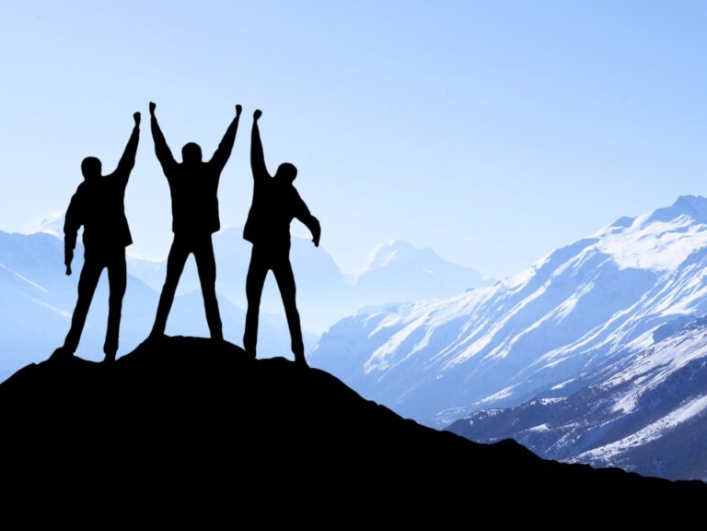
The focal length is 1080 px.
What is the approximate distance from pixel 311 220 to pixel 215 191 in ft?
8.65

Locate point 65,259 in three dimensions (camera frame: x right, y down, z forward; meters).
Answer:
(-7.57, -0.16, 28.15)

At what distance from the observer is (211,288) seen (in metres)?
26.6

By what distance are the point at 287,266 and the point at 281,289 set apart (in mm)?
597

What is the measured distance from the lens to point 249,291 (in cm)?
2745

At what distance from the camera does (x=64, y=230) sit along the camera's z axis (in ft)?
86.1

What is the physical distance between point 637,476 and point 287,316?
9.95 metres

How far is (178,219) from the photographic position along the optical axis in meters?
26.3

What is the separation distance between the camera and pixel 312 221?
27.7 m

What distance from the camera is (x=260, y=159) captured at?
88.9 feet

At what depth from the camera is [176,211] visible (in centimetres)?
2630

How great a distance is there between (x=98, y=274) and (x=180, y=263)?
6.87 ft

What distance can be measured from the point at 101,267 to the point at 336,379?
7.11 m

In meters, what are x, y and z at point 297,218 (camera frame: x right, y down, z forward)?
(-1.41, -1.20, 27.31)

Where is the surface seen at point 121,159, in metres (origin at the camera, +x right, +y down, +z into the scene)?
(-5.74, -2.61, 26.56)

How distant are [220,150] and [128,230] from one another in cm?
309

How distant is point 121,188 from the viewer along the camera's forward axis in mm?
26622

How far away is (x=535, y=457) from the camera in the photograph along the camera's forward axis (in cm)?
2897
